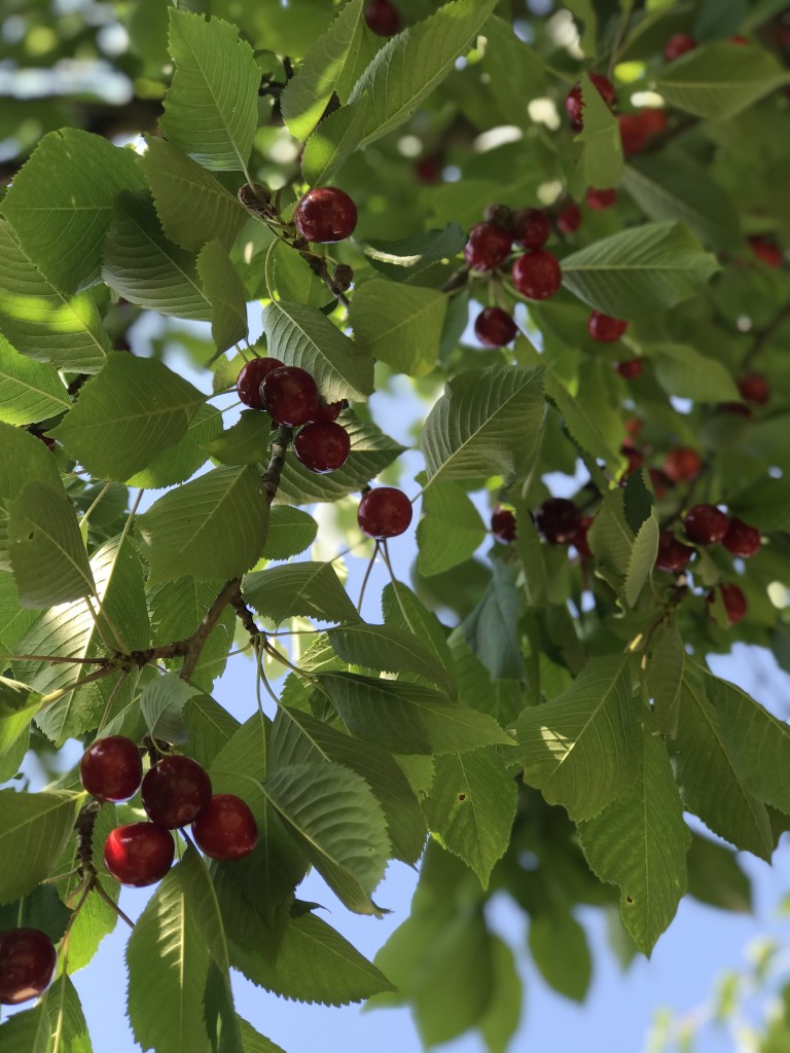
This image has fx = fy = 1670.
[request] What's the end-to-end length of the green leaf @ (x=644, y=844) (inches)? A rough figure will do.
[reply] 3
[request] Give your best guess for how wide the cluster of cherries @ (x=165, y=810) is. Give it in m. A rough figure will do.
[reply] 0.05
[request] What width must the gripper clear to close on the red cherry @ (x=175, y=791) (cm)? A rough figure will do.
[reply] 2
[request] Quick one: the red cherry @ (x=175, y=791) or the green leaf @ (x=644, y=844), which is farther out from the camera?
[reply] green leaf
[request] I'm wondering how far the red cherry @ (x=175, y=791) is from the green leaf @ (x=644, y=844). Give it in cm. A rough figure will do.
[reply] 18
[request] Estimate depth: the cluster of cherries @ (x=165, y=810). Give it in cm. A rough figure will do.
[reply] 46
